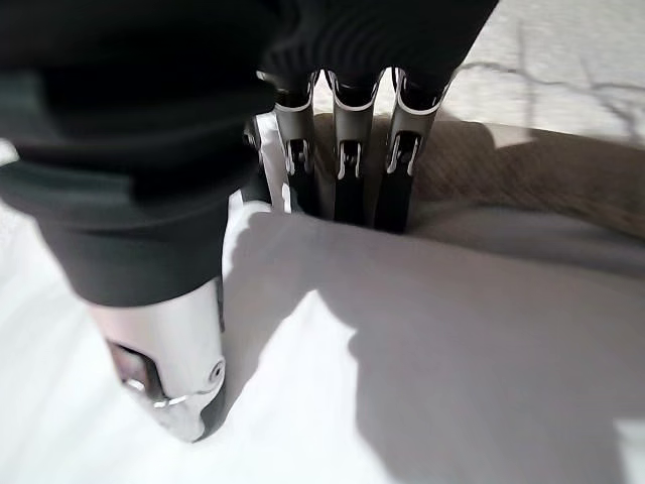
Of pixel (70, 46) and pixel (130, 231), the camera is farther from pixel (130, 231).
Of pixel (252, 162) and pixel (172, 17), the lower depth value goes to pixel (172, 17).
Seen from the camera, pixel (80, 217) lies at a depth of 5.7 centimeters.
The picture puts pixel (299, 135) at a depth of 11.7 centimeters.
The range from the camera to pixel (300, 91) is 10.8 centimeters.
